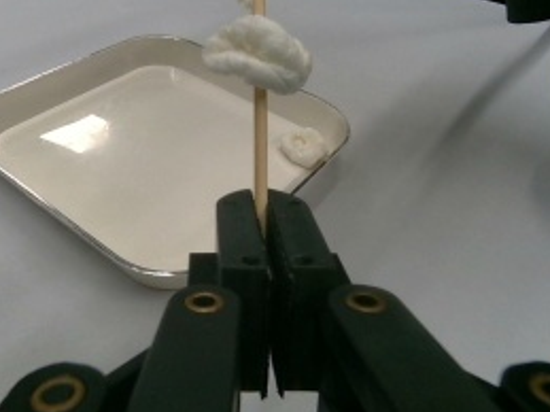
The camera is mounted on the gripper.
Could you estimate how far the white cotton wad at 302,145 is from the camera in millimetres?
about 236 millimetres
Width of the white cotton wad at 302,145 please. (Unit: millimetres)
about 24 millimetres
